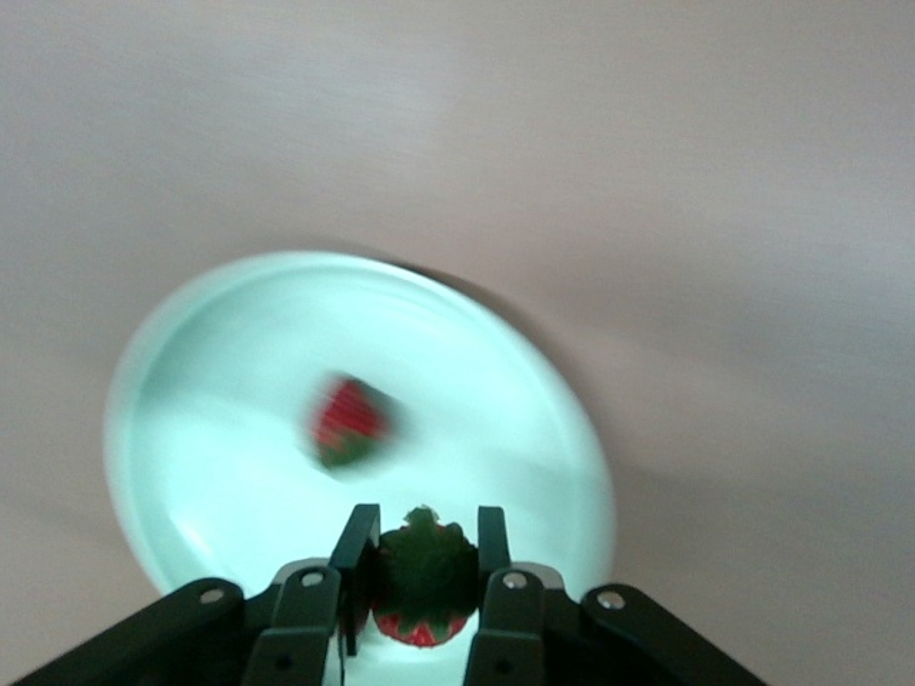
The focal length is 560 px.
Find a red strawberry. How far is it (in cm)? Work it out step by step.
Location: (350, 425)
Edges: (328, 466), (371, 388)
Apparent size = √((371 − 328)² + (466 − 388)²) = 89 px
Real size ≈ 3.5 cm
Distance = focal length × real size ÷ apparent size = 560 × 3.5 ÷ 89 = 22.0 cm
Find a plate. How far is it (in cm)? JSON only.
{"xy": [223, 492], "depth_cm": 24.8}
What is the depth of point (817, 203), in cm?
18.7
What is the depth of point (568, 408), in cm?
20.2
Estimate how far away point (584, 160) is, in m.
0.20
